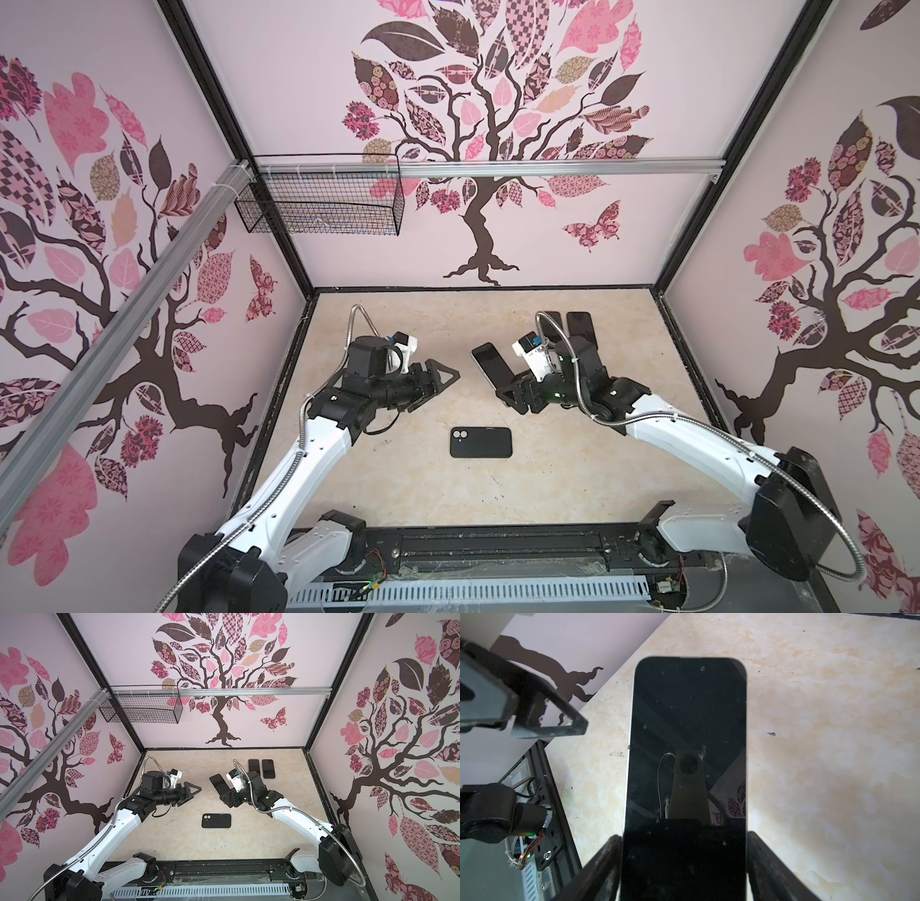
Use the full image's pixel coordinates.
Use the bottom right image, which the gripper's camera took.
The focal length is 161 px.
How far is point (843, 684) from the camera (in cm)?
27.1
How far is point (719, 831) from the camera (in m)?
0.084
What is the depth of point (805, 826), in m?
0.216
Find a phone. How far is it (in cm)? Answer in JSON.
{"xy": [686, 738], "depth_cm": 9.1}
